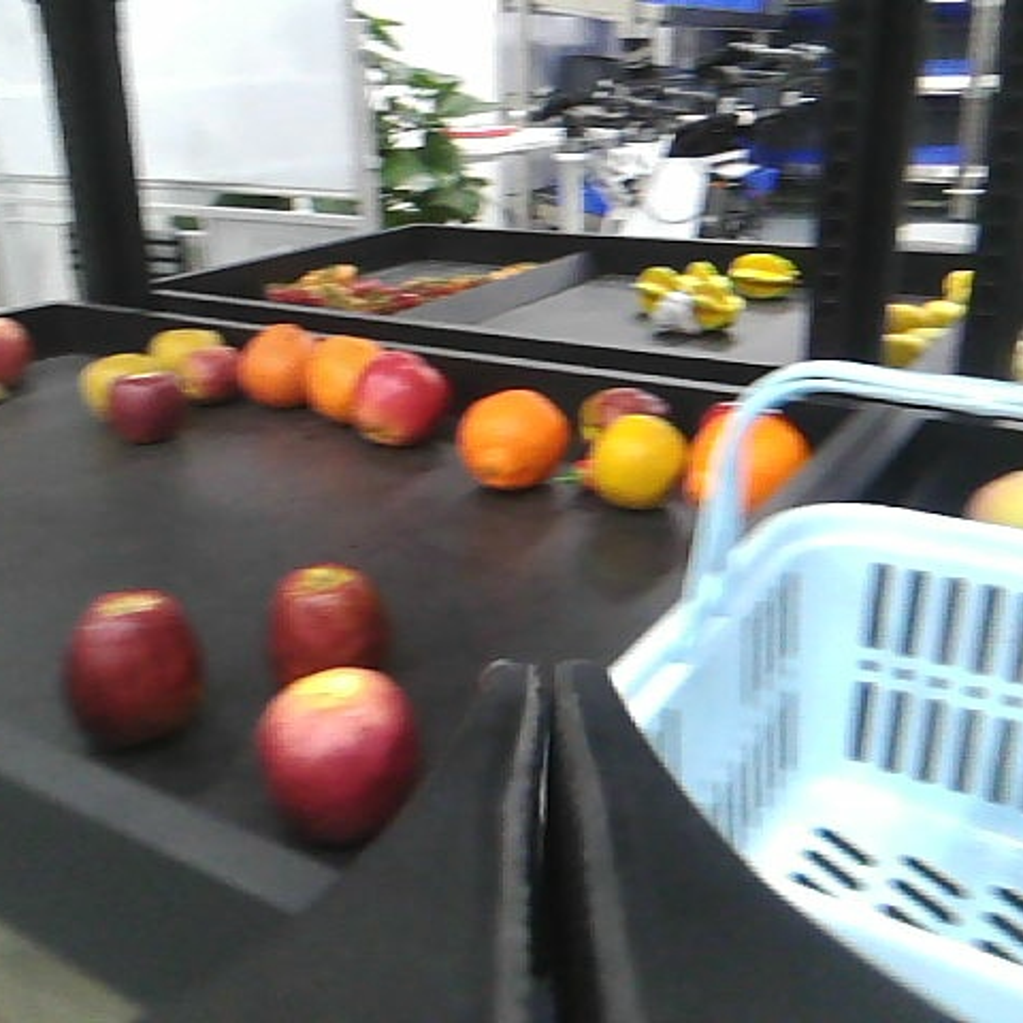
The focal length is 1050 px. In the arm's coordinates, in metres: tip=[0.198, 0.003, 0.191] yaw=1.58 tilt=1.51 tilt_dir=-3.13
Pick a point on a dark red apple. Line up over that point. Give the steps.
Dark red apple: pixel (339, 744)
Where the gripper would land: below the image
Offset right in the image ≈ -0.090 m
Offset up in the image ≈ 0.305 m
Image right, in the arm's axes = (cos(yaw), sin(yaw)) = (cos(1.58), sin(1.58)) = (-0.009, 1.000)
Image up, in the arm's axes = (-sin(yaw), cos(yaw)) = (-1.000, -0.009)
Move = offset right * image right + offset up * image up = -0.090 * (-0.009, 1.000) + 0.305 * (-1.000, -0.009) = (-0.304, -0.093) m
Target = tip + move = (0.198, 0.003) + (-0.304, -0.093) = (-0.106, -0.090) m
Length of the move = sqrt((-0.304)^2 + (-0.093)^2) = 0.318 m
Lined up before moving (within 0.02 m)? 0.318 >= 0.02, so no
